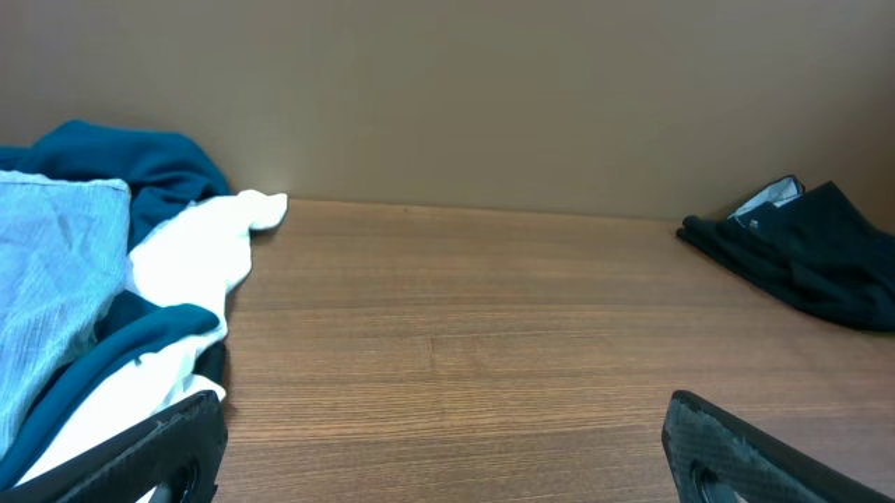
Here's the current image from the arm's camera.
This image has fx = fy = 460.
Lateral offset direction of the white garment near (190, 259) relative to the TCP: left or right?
Left.
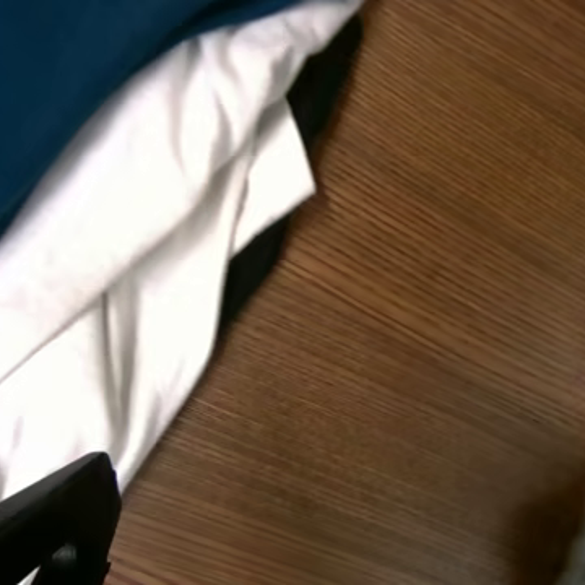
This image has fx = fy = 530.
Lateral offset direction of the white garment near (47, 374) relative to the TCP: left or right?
Left.
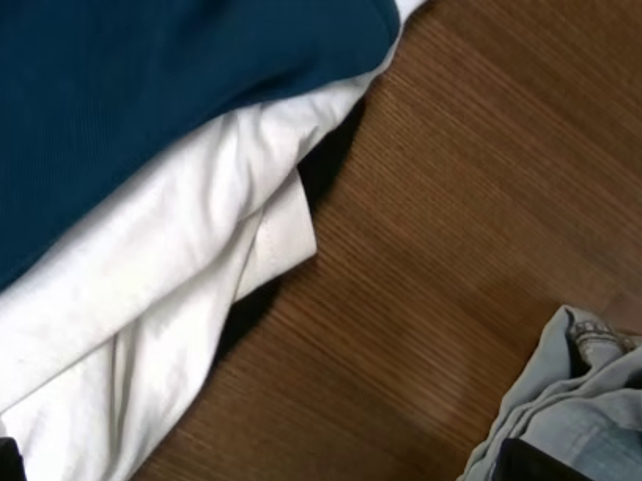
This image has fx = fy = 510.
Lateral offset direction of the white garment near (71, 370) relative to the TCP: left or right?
Left.
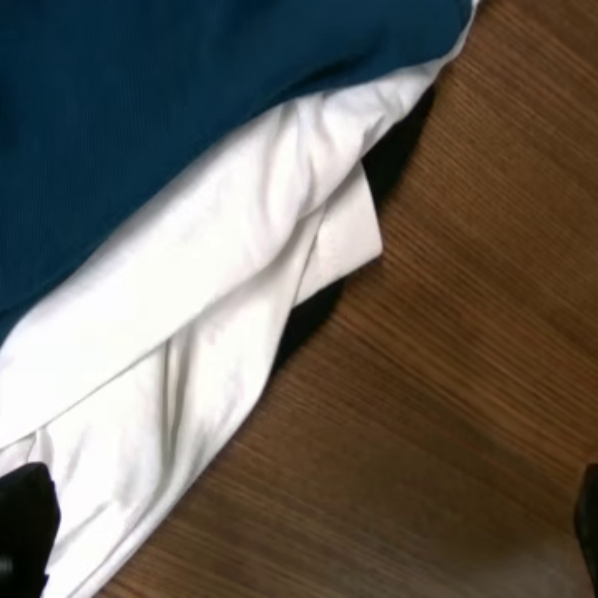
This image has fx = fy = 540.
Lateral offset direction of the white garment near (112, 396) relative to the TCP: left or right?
Left.
